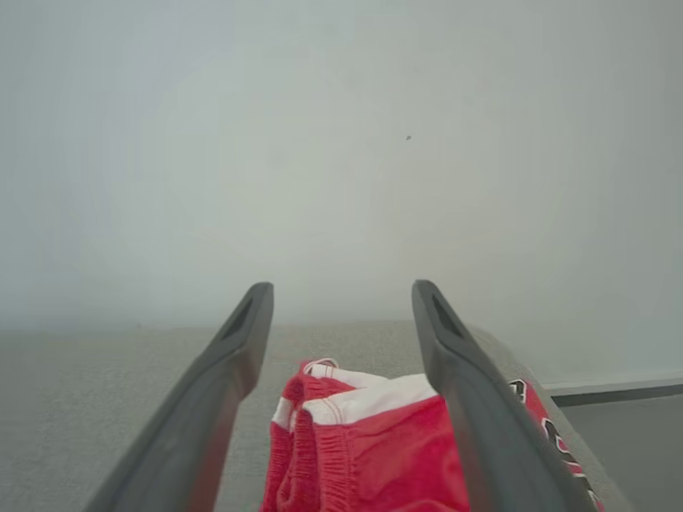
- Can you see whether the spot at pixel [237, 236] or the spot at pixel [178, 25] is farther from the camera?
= spot at pixel [237, 236]
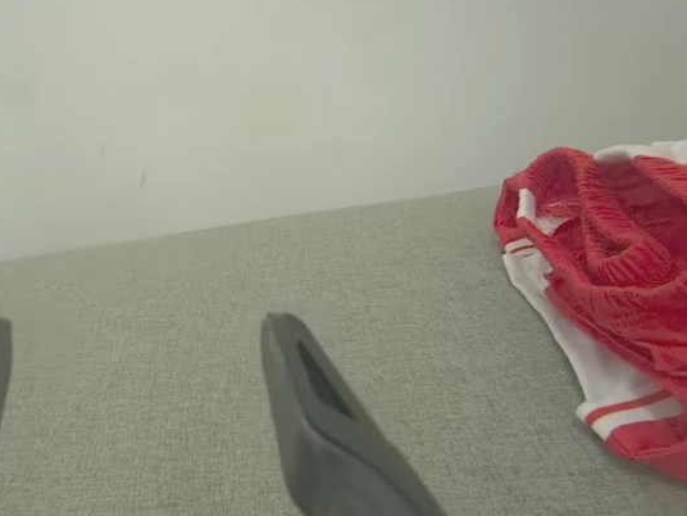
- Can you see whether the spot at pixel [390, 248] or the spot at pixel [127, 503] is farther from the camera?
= spot at pixel [390, 248]
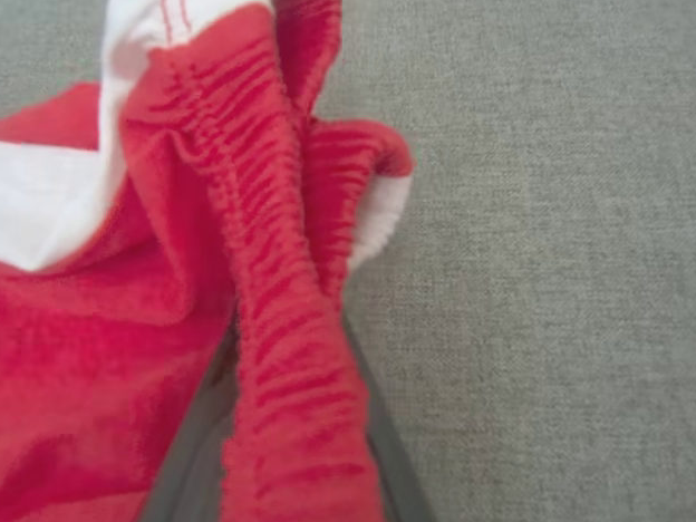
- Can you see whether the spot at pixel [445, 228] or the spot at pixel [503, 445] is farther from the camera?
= spot at pixel [445, 228]
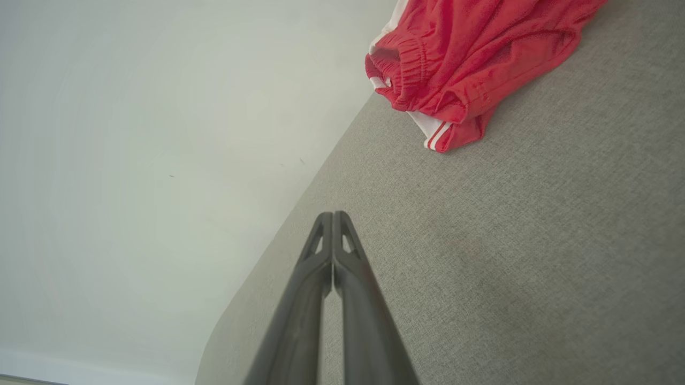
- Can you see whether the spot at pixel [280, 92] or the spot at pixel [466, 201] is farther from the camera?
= spot at pixel [280, 92]
